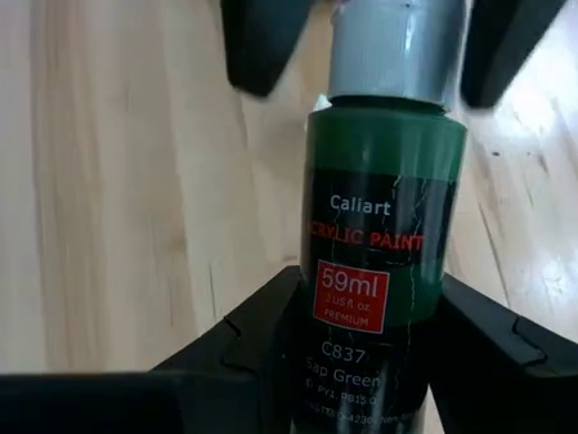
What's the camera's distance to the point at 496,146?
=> Roughly 34.5cm.
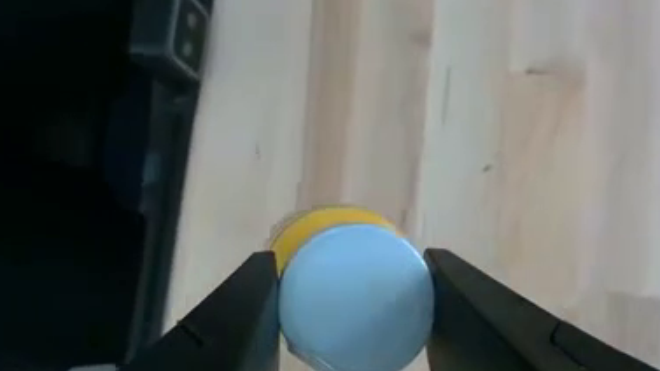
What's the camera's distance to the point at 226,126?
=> Roughly 35.4cm.
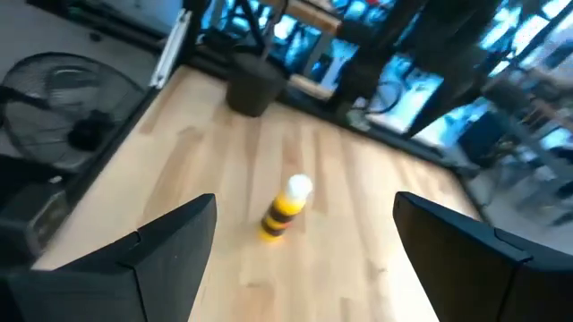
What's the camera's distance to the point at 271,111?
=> Roughly 61.7cm.
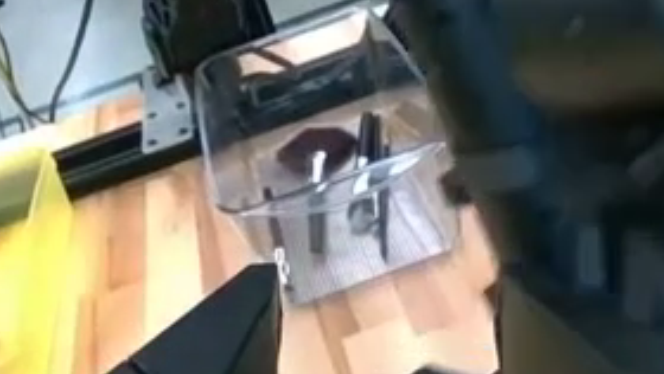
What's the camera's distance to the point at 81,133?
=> Roughly 80.5cm.
